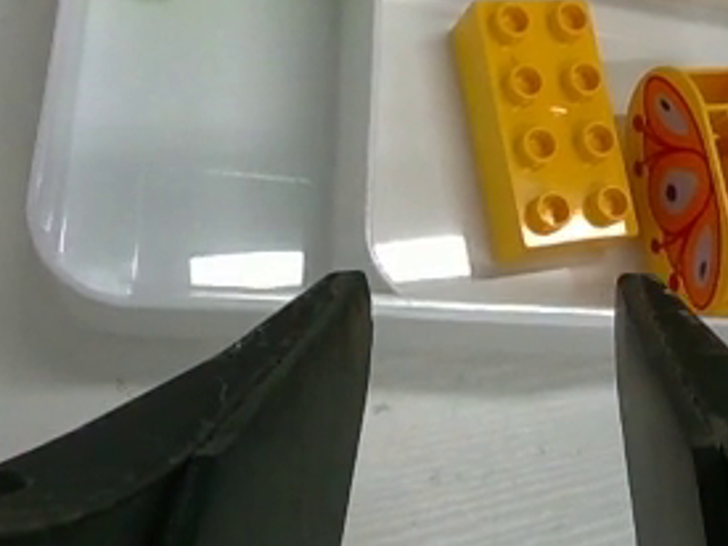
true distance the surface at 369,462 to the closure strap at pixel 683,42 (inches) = not in frame
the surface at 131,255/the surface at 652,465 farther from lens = surface at 131,255
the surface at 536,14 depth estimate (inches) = 9.9
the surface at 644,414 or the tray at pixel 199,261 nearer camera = surface at 644,414
